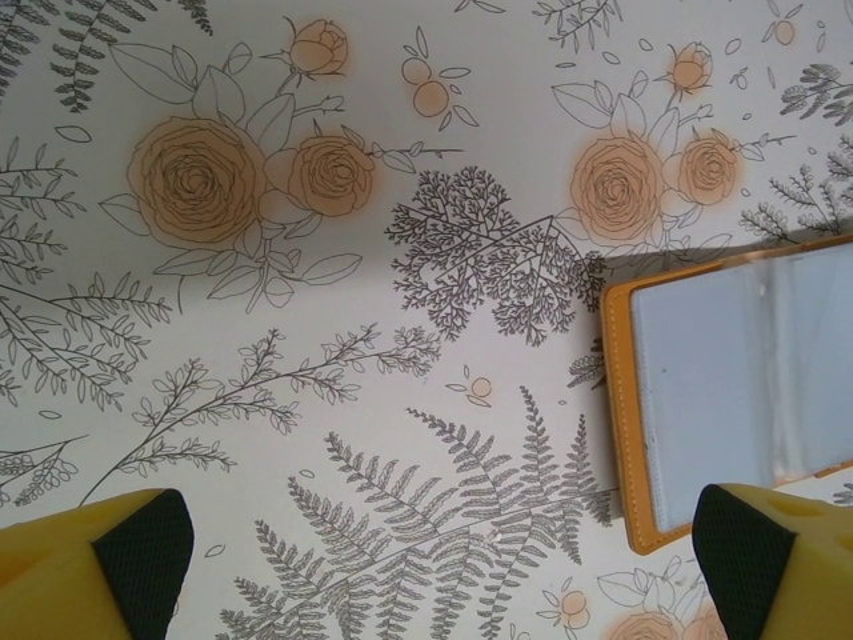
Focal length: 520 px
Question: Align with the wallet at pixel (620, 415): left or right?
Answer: right

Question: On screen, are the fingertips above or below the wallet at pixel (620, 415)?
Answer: below

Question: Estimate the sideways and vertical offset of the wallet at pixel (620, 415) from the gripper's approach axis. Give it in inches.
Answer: right by 2.7 in; down by 1.7 in

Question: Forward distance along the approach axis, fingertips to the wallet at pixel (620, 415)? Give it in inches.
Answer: around 3.5 in

